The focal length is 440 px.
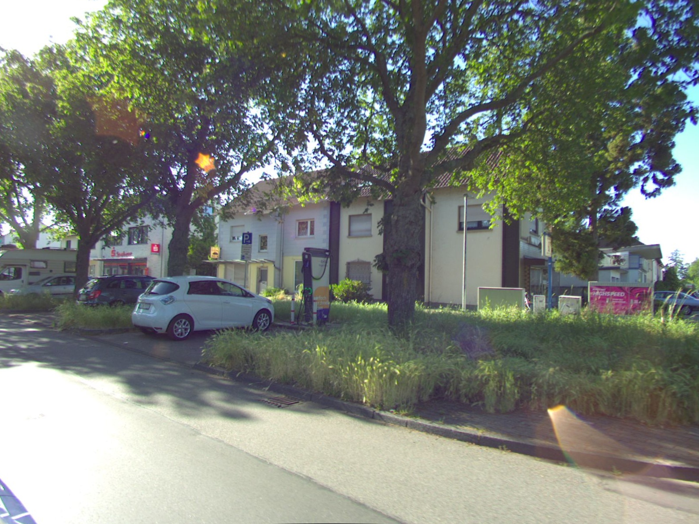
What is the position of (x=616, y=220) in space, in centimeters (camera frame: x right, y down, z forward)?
(1052, -159, 1769)

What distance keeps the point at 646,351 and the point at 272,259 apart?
26.0 metres

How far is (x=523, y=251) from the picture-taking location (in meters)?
22.3

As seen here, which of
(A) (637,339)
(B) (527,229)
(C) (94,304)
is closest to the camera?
(A) (637,339)

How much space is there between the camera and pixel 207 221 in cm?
2156

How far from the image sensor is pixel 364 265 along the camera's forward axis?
2735 centimetres

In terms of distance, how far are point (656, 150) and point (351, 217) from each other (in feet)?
52.6

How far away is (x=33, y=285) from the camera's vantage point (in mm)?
19486

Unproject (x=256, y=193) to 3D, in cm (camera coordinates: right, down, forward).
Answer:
(-367, -262, 1705)

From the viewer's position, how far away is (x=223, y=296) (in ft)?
37.6

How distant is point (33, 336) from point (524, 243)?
20.6 meters

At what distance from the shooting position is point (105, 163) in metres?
13.0

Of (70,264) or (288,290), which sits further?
(288,290)

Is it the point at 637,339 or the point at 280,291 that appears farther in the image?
the point at 280,291

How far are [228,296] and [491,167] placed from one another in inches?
329

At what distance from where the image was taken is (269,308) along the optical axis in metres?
12.7

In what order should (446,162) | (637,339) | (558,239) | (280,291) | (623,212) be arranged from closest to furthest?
(637,339) < (446,162) < (623,212) < (558,239) < (280,291)

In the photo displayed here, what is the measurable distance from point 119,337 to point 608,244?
19.6m

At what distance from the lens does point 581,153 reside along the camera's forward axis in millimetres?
10965

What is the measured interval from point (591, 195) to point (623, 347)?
4930 mm

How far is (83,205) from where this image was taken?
18.8 meters

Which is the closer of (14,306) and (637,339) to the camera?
(637,339)

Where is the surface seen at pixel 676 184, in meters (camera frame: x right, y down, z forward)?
(13.17, -3.02, 18.15)
